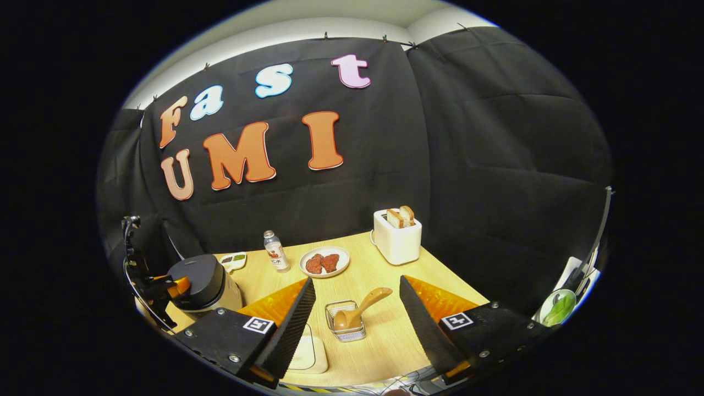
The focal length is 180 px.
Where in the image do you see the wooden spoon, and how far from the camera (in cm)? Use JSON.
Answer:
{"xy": [366, 305], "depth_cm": 26.3}

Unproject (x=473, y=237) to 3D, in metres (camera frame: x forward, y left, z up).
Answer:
(0.663, -0.550, -0.186)

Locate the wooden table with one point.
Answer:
(385, 335)

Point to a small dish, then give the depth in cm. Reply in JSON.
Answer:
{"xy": [234, 260], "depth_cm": 64.1}

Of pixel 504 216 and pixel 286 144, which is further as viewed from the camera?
pixel 286 144

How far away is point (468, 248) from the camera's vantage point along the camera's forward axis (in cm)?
69.3

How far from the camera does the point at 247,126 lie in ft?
1.994

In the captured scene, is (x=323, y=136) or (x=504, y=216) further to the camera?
(x=323, y=136)

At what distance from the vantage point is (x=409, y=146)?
81.4cm

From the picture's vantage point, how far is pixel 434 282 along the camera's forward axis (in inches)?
16.53

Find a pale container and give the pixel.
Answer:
(311, 352)

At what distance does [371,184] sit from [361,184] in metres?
0.049

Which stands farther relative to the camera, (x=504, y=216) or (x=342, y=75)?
(x=342, y=75)

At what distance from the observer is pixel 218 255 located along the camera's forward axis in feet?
2.330

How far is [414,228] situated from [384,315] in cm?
29.4

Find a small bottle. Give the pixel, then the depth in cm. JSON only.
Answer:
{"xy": [276, 251], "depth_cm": 54.6}

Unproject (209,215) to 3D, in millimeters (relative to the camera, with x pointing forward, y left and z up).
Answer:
(679, 748, -83)

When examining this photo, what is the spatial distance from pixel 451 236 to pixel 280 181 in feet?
2.886

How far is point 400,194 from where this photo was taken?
87.8 centimetres

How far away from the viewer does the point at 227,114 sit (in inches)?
22.03

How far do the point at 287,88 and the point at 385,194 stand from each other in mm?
754

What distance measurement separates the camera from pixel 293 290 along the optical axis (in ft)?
0.383

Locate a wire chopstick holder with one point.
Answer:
(352, 335)
